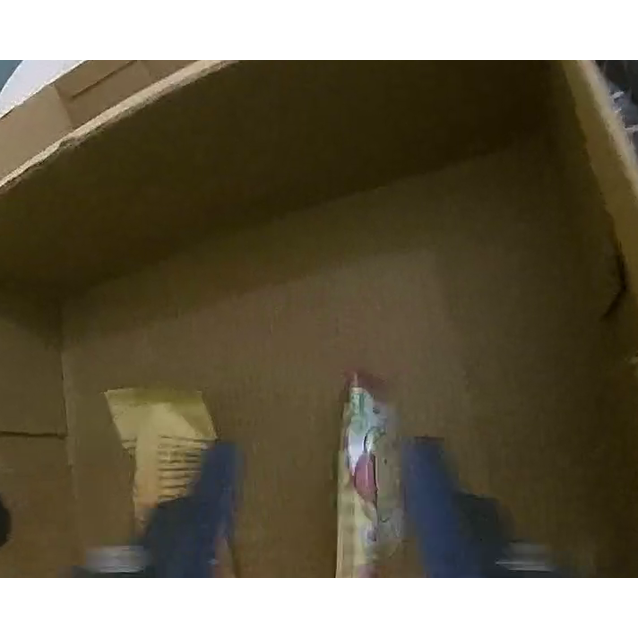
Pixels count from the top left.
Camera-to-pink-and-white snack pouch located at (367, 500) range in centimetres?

19.4 centimeters

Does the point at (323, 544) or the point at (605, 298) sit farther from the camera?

The point at (323, 544)

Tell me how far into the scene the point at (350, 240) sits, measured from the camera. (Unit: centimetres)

23.4 centimeters

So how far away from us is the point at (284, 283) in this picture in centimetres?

24.2 centimeters

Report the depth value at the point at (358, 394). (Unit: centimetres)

21.4 centimeters

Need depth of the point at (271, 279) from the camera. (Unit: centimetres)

24.6 centimeters

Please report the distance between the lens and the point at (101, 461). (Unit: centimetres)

26.8 centimeters

